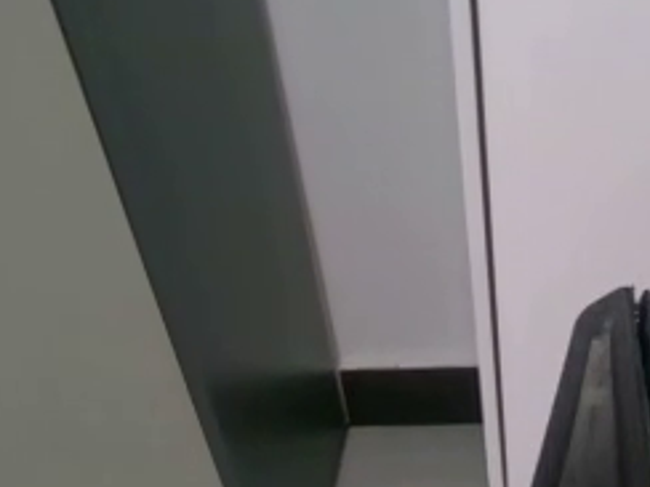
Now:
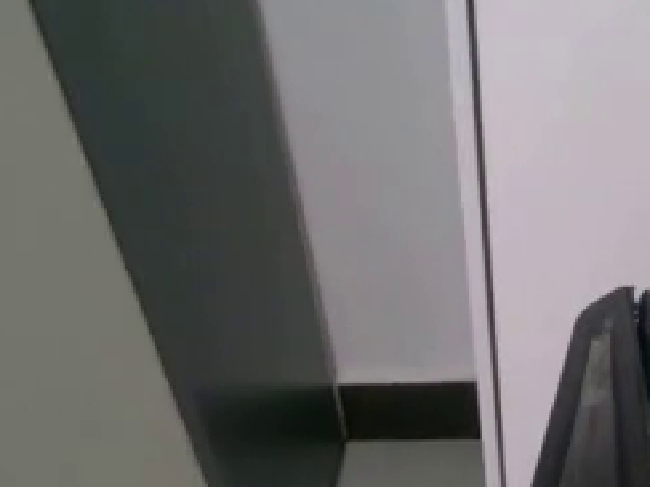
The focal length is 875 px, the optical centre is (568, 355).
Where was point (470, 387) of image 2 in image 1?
[471, 372]
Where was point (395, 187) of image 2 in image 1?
[396, 175]
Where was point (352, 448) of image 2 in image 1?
[355, 432]
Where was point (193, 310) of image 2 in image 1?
[200, 292]
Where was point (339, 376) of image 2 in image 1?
[342, 362]
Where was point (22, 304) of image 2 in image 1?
[35, 286]
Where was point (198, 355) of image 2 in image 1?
[205, 336]
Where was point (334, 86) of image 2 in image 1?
[336, 75]
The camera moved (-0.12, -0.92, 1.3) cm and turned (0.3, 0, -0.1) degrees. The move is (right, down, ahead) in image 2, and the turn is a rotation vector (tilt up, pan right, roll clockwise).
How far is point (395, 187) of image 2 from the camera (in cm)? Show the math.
Match in image 1: (396, 175)
Lens distortion: small
Corrected for the turn = (396, 175) rotated by (-0.3, 0, 0.1) degrees = (396, 179)
Shift in y = 179 - 187 = -8 px, too small to triangulate
Estimated depth ~ 69.7 cm
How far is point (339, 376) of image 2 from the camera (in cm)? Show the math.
Match in image 1: (342, 362)
Lens distortion: small
Corrected for the turn = (342, 362) rotated by (-0.3, 0, 0.1) degrees = (342, 366)
Shift in y = 366 - 376 = -10 px
Pixels from centre = 366 - 355 = 11 px
Depth = (focal length * move down - pixels from centre * move ahead) / shift = (875 * (-0.92) - 11 * 1.3) / (-10) = (-805 - 14.3) / (-10) = -819.3 / (-10) = 81.9 cm
